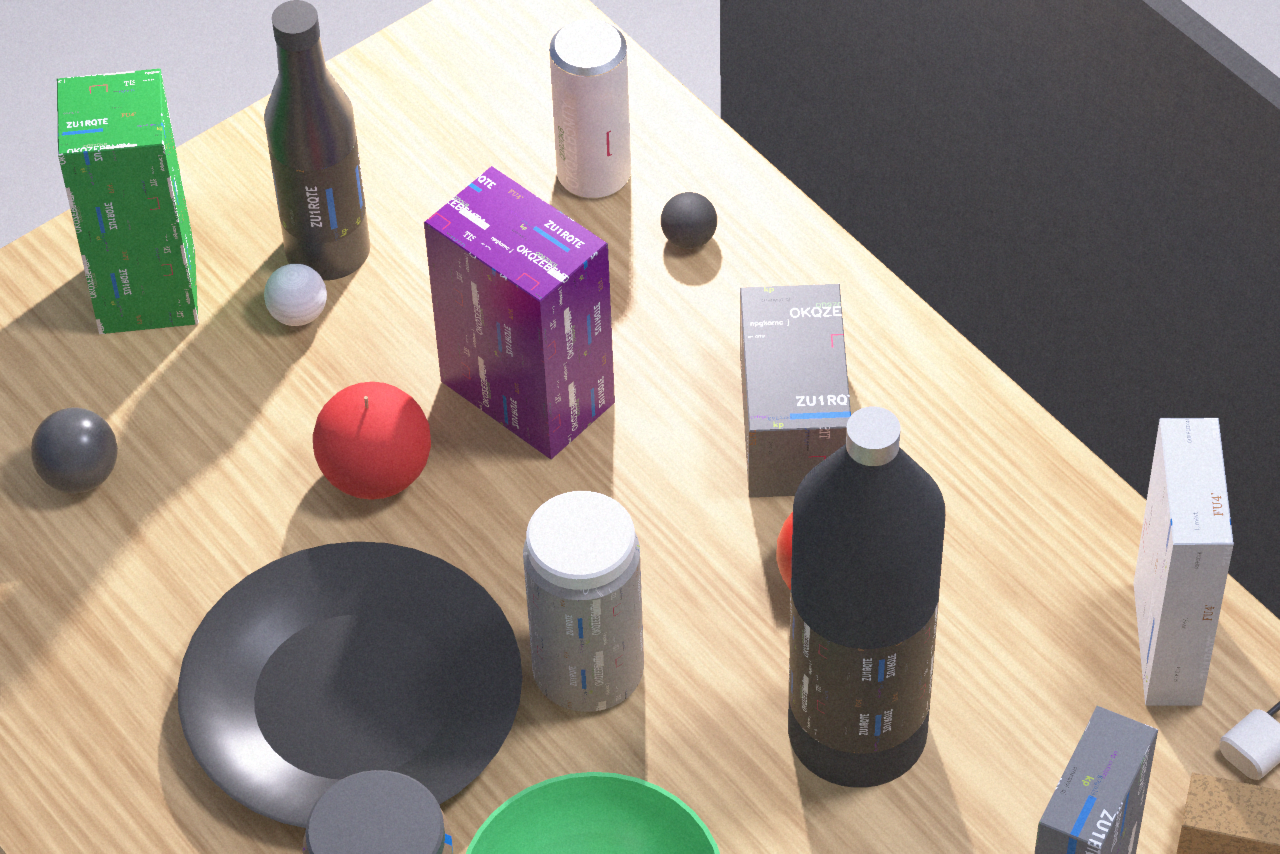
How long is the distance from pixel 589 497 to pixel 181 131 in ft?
4.636

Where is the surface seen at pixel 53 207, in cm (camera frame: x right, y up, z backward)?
(-56.8, 21.3, -336.0)

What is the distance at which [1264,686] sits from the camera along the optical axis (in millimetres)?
2194

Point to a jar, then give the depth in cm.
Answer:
[584,601], 209.0 cm

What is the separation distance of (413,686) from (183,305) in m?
0.345

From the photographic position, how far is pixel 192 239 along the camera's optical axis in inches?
95.20

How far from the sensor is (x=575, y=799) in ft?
6.920

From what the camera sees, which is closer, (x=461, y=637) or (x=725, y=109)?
(x=461, y=637)

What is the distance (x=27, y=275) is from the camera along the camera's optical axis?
242.3 centimetres

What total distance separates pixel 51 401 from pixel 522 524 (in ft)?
1.115

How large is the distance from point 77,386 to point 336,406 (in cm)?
21.1

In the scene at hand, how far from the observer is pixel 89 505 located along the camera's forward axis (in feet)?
7.548

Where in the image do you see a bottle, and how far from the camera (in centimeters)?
(314,152), 231.0 centimeters

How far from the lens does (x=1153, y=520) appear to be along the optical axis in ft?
7.018

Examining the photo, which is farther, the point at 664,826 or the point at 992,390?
the point at 992,390

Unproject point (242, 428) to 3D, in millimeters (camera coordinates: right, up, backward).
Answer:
(-268, -1, -2337)

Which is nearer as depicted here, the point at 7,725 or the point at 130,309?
the point at 7,725

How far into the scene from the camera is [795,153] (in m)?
2.876

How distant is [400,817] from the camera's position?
79.80 inches
